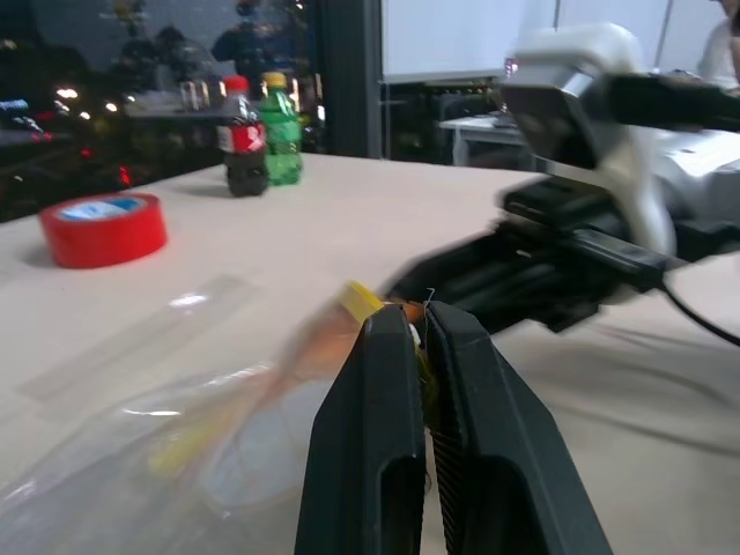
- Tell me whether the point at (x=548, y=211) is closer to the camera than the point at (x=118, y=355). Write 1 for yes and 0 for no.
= 1
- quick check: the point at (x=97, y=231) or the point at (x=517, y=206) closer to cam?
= point at (x=517, y=206)
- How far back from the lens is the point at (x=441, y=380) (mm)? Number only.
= 77
